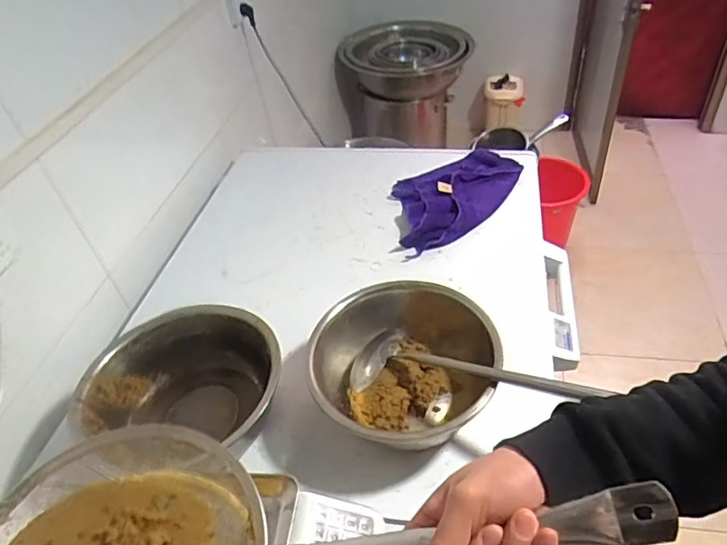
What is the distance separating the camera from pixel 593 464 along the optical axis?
0.347 metres

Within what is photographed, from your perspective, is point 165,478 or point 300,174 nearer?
point 165,478

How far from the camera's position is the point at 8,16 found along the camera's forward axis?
152.6 centimetres

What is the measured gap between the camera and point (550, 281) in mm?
1135

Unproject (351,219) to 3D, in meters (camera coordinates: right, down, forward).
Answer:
(-0.026, -0.120, 1.237)

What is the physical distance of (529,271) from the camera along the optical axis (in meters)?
1.127

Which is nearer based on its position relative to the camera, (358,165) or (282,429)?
(282,429)

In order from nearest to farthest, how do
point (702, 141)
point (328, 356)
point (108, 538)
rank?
point (108, 538), point (328, 356), point (702, 141)

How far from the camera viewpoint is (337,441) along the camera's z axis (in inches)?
33.62

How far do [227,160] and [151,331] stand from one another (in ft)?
2.750

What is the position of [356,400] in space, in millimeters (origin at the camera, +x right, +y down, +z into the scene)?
(-9, 204, 861)

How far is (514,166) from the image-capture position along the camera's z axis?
1301 mm

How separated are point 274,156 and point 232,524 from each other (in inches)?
44.08

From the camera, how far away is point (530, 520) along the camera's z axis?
32.6 centimetres

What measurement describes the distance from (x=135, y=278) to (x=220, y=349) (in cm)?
78.1

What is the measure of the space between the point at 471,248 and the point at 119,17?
1133mm

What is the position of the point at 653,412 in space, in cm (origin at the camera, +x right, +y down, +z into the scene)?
(20.9, 10.1, 37.1)

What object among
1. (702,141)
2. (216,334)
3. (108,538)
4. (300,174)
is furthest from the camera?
(702,141)

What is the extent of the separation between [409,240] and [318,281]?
0.214 m

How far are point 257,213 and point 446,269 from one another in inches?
19.16

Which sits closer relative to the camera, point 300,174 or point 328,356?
point 328,356

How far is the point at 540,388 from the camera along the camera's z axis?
70.2 centimetres

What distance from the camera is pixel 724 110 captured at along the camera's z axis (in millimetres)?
2239
